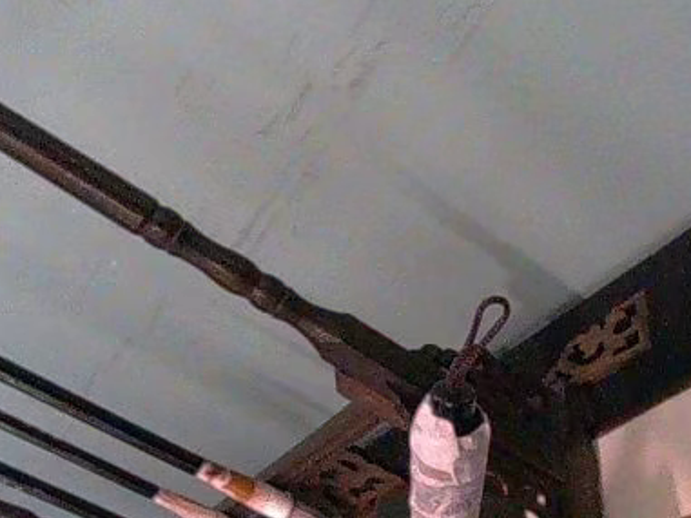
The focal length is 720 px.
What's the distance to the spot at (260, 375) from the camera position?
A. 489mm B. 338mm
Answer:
A.
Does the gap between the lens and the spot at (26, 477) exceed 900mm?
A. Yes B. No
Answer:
B.
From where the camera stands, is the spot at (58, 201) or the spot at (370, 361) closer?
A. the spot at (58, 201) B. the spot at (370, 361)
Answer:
B.
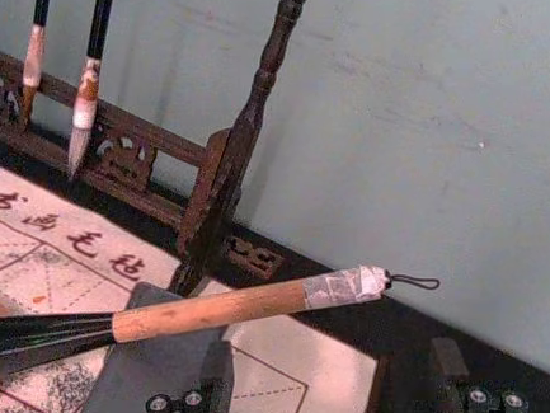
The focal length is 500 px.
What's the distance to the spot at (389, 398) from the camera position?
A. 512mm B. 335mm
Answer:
B.
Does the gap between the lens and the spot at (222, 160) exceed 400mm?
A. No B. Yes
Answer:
A.
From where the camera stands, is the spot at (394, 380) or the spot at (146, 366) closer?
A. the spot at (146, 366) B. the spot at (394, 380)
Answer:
A.
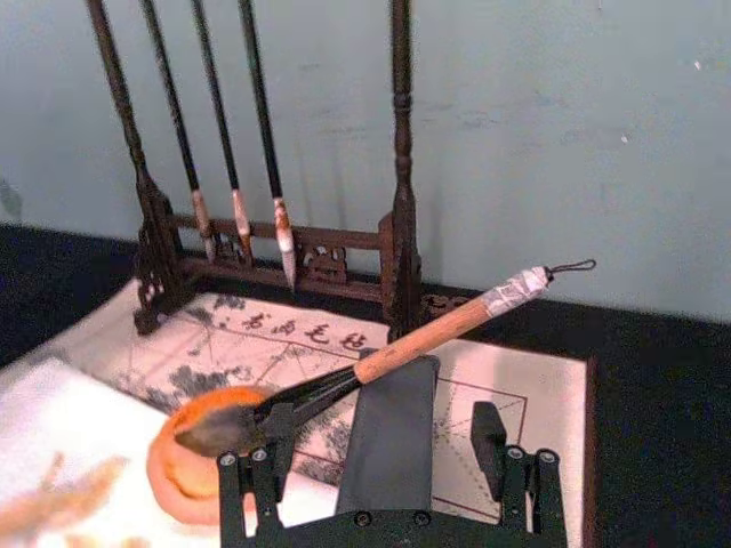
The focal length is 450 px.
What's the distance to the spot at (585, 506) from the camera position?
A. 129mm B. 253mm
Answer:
B.
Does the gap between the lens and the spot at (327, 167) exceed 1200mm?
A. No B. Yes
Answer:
A.
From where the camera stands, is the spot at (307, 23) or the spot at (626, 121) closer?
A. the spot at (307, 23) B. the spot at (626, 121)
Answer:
B.
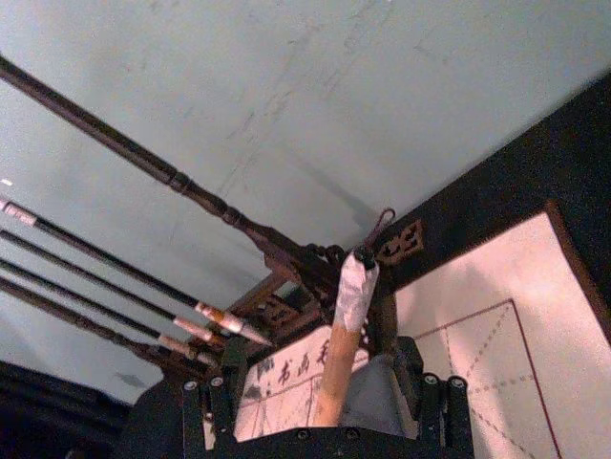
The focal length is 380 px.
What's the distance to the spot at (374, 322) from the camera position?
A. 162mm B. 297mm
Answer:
B.
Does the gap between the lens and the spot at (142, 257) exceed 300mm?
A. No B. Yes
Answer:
B.
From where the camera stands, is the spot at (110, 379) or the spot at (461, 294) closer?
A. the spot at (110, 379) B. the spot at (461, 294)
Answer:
B.
